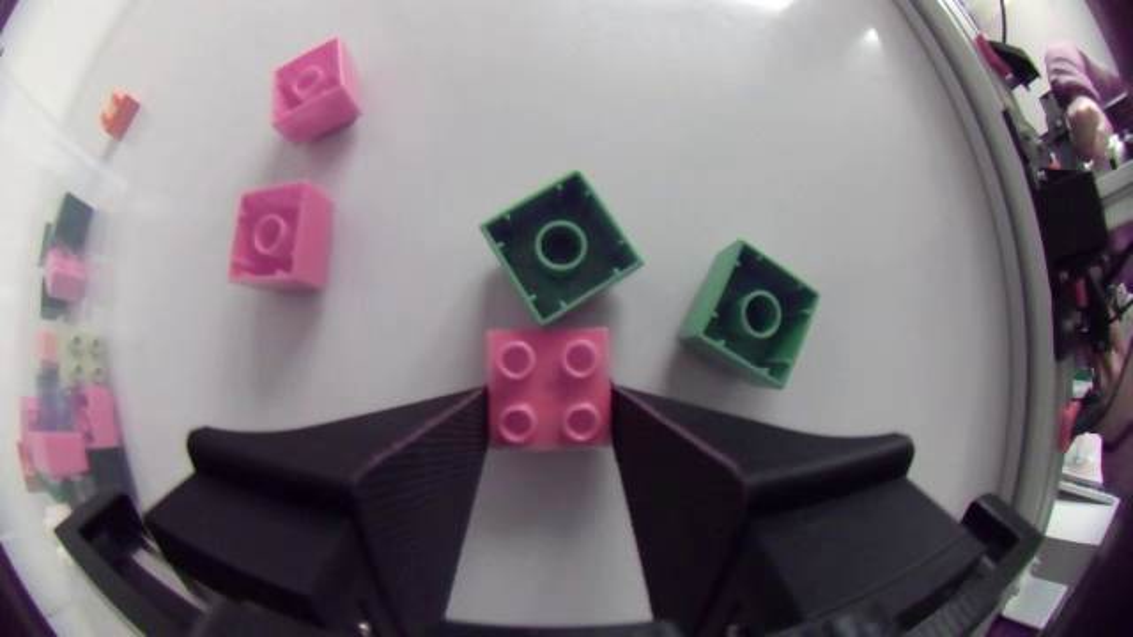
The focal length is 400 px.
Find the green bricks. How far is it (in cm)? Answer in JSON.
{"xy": [562, 250], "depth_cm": 11.2}
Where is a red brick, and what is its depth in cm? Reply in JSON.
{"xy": [551, 386], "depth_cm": 9.9}
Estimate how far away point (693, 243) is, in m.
0.126
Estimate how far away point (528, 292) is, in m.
0.108
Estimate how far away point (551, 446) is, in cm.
9.7
